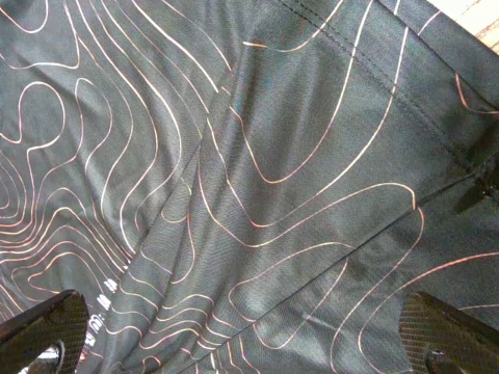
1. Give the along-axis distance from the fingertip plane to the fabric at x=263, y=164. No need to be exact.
Roughly 3 inches
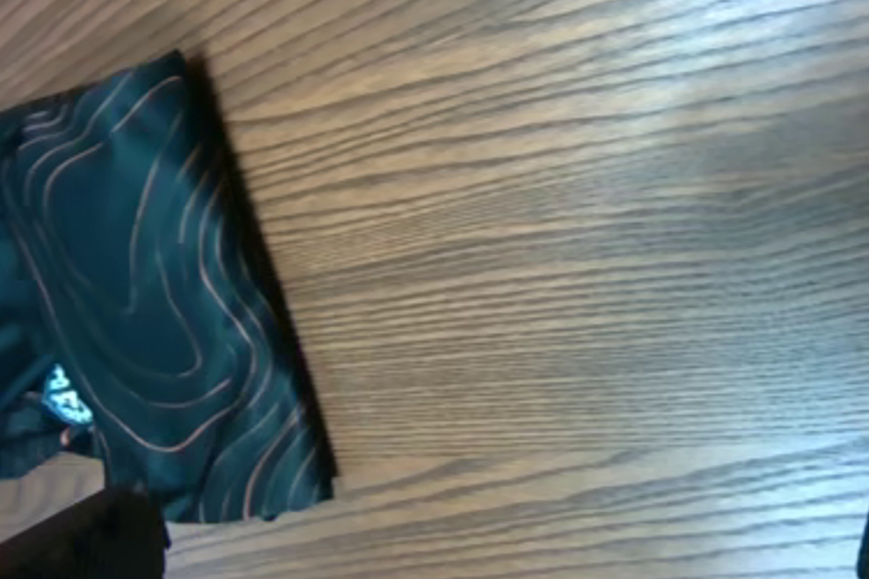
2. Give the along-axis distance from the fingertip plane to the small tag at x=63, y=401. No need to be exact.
Roughly 9 inches
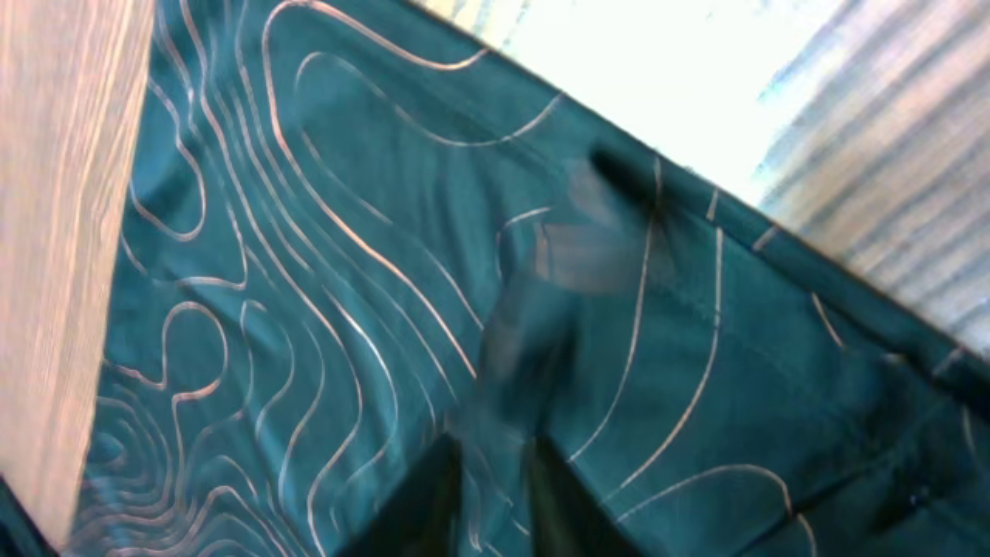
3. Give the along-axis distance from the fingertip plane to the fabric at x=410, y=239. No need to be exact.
Roughly 3 inches
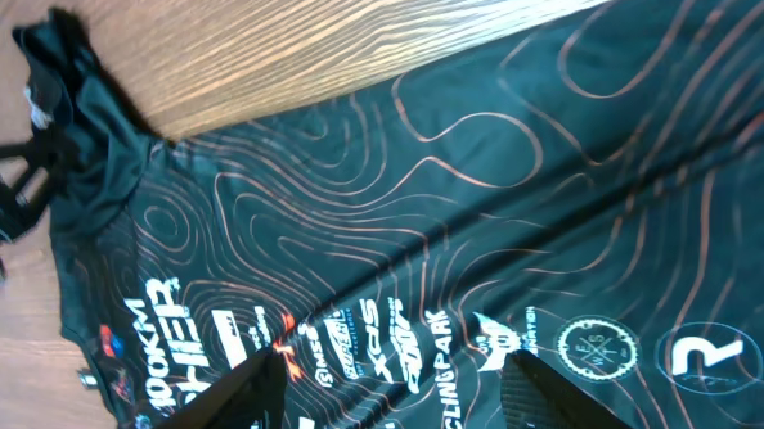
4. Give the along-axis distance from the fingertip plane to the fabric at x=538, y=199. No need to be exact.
Roughly 6 inches
